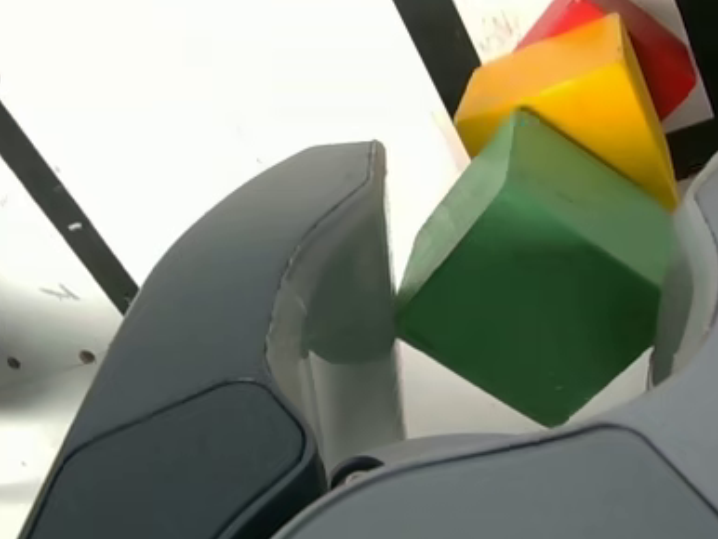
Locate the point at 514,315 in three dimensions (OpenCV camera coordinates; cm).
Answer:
(2.6, 0.8, 12.3)

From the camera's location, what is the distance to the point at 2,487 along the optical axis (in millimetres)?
472

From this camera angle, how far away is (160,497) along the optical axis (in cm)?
6.7

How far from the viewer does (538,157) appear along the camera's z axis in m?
0.132

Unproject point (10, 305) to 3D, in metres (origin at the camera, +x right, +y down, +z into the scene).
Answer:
(-0.174, 0.018, 0.370)

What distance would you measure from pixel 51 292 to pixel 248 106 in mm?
156

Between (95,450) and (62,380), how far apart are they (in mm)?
347

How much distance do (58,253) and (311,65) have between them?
16.4cm

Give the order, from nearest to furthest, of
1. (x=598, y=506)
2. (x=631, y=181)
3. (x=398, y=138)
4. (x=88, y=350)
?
1. (x=598, y=506)
2. (x=631, y=181)
3. (x=398, y=138)
4. (x=88, y=350)

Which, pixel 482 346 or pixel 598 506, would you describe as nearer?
pixel 598 506

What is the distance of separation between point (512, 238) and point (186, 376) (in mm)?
61

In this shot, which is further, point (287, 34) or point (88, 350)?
point (88, 350)

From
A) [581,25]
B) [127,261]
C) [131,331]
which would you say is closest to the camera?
[131,331]

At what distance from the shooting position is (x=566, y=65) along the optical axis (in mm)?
155

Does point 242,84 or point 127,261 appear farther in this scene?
point 127,261

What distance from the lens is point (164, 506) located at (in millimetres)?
67

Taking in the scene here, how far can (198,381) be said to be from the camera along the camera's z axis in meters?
0.077

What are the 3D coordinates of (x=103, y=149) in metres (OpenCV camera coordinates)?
(-0.104, -0.049, 0.297)

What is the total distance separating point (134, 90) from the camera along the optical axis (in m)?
0.277

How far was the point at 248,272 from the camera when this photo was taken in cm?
8.9

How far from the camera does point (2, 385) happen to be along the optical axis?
40.9 centimetres

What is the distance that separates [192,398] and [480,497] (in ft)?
0.104
